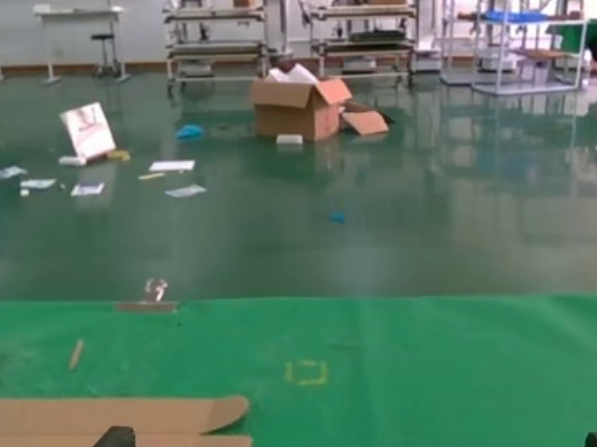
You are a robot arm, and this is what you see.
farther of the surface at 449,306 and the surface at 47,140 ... The surface at 47,140.
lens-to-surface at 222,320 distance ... 71.9 centimetres.
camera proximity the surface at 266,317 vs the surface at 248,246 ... The surface at 266,317.
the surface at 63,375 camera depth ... 63.0 centimetres.
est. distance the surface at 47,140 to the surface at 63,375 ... 416.0 centimetres.
